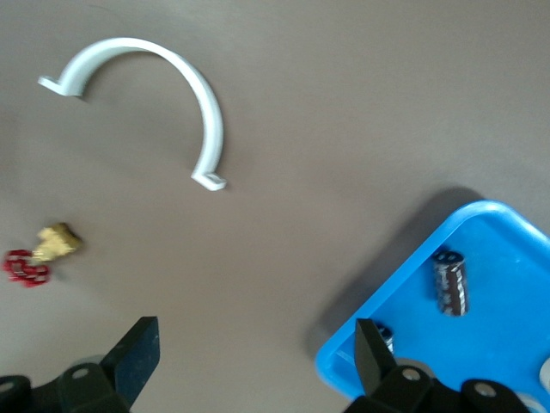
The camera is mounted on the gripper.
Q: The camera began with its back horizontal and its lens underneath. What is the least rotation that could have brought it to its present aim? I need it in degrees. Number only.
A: 18
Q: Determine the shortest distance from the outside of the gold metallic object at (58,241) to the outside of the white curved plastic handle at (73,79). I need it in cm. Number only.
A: 14
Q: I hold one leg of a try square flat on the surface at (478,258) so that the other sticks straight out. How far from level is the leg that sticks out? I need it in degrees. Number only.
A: 90
